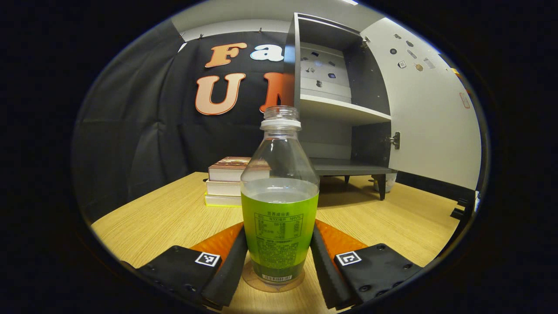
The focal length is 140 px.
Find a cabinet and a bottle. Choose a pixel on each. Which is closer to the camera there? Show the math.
Cabinet: at (335, 113), depth ≈ 42.7 cm
Bottle: at (279, 196), depth ≈ 8.7 cm
Depths: 8.7 < 42.7
Closer to the camera: bottle
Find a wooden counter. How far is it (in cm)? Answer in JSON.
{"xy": [165, 213], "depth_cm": 24.8}
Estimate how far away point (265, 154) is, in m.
0.10
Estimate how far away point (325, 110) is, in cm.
40.6
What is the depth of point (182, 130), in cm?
73.9
